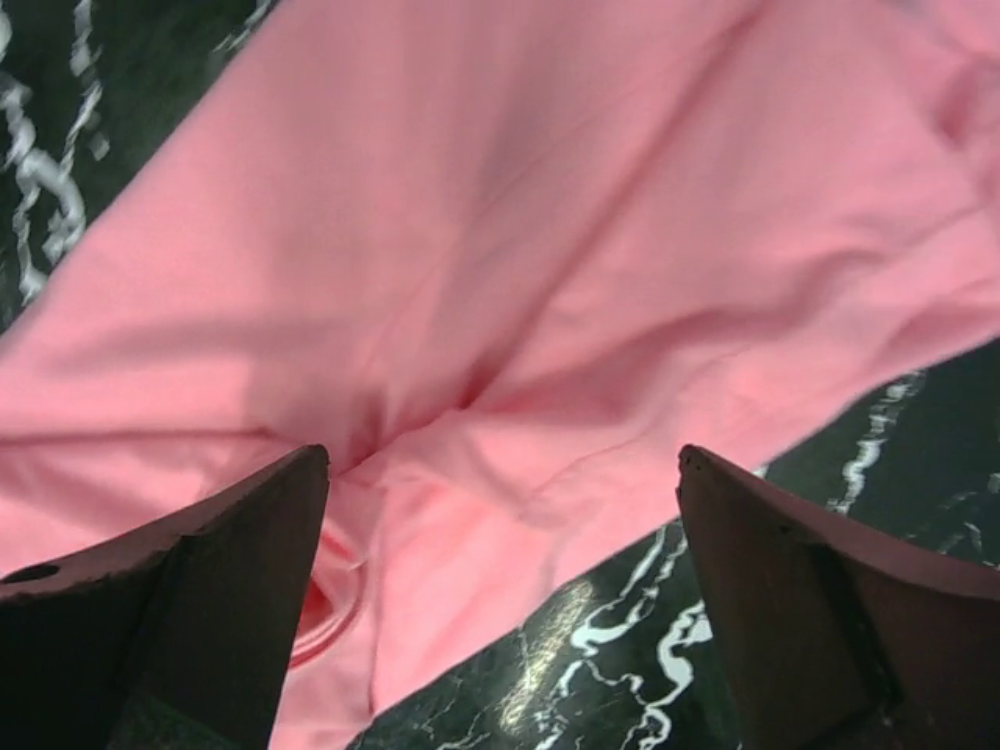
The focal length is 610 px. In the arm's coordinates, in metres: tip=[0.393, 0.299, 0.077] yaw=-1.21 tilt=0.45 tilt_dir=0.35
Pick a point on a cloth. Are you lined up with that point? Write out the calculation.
Cloth: pixel (497, 250)
Going straight down, the gripper lands at: (500, 382)
Offset right in the image ~ 0.000 m
Offset up in the image ~ 0.040 m
Image right, in the arm's axes = (cos(yaw), sin(yaw)) = (cos(-1.21), sin(-1.21)) = (0.353, -0.936)
Image up, in the arm's axes = (-sin(yaw), cos(yaw)) = (0.936, 0.353)
Move = offset right * image right + offset up * image up = 0.000 * (0.353, -0.936) + 0.040 * (0.936, 0.353) = (0.037, 0.014) m
New position = tip + move = (0.393, 0.299) + (0.037, 0.014) = (0.430, 0.313) m
Distance to move = sqrt(0.037**2 + 0.014**2) = 0.040 m
Lined up (within 0.02 m)? 0.040 >= 0.02, so no
